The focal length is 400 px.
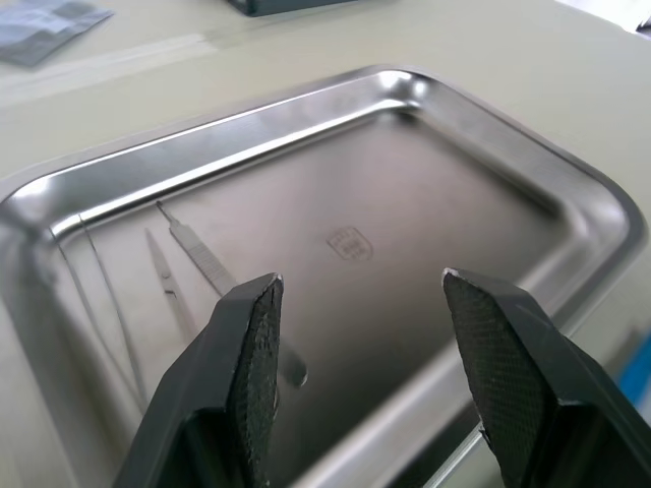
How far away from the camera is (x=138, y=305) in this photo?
175mm

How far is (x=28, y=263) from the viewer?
16.6cm

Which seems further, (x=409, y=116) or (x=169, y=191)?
(x=409, y=116)

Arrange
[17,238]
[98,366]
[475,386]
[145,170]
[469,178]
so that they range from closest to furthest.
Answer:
[475,386], [98,366], [17,238], [145,170], [469,178]

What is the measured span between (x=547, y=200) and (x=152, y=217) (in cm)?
23.2

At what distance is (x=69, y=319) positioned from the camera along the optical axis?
156mm

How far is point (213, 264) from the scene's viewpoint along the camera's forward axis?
0.195 m

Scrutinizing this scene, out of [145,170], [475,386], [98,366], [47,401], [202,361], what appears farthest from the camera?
[145,170]

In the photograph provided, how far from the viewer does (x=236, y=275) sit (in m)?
0.192

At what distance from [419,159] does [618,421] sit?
23.5 centimetres

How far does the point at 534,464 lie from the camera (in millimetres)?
63

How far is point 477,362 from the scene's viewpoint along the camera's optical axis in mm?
84

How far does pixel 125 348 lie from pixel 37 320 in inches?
1.29

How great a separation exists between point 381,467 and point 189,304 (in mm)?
103

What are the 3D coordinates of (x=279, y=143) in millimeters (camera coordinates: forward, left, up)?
(252, 30, 62)

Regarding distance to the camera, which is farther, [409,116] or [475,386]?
[409,116]

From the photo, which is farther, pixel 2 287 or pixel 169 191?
pixel 169 191

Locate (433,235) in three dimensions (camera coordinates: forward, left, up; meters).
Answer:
(0.227, -0.060, 0.004)

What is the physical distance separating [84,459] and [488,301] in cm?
12.3

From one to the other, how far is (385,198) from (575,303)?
4.45 inches

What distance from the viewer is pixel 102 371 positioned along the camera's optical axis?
0.484 feet

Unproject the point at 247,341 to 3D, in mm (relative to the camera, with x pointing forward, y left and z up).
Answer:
(68, 13, -17)

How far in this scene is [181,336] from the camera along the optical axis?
0.167 metres
